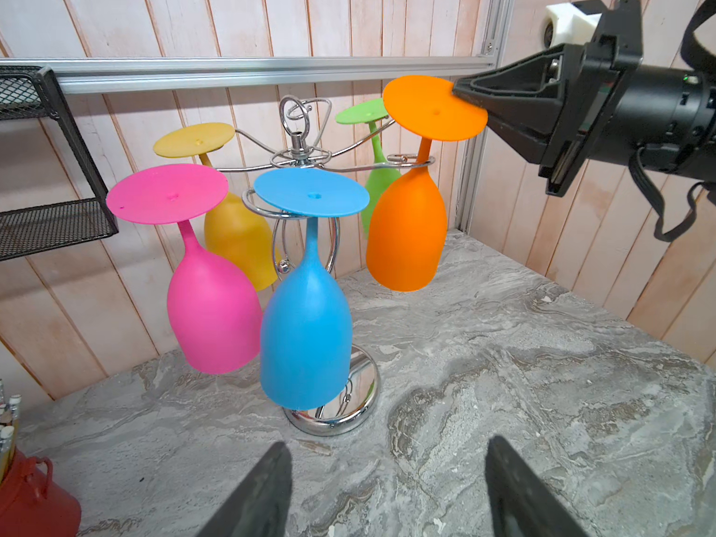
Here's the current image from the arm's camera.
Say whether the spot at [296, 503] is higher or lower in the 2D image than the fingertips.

lower

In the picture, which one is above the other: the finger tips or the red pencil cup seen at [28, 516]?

the finger tips

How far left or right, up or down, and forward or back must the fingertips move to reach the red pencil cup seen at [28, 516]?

left by 12.8 in, down by 8.8 in, forward by 4.2 in

